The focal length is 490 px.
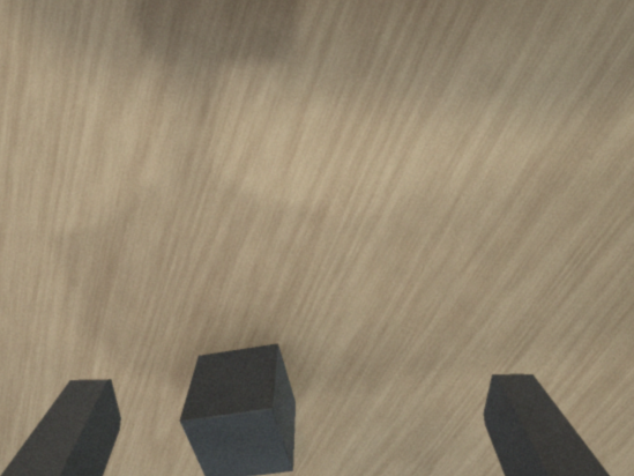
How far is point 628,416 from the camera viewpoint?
0.22m

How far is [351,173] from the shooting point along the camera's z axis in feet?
0.53

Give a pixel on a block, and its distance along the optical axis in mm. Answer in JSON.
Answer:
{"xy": [240, 414], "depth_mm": 167}

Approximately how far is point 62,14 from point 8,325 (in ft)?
0.40

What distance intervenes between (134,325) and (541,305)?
0.15 metres

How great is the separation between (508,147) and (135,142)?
11.8cm

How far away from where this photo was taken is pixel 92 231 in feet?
0.56

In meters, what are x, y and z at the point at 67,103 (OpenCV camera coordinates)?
(-0.076, -0.041, 0.148)

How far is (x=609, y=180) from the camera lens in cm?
16.2

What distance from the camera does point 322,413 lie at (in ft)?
0.70

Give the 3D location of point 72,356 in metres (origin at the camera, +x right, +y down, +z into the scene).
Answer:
(-0.099, 0.048, 0.197)

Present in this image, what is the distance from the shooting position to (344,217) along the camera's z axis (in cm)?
16.8

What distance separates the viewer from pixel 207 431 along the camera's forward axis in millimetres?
171

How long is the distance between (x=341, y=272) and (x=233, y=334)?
0.05 meters

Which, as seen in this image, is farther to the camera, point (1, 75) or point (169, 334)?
point (169, 334)

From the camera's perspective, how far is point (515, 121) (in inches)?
6.00

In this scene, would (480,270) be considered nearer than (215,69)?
No
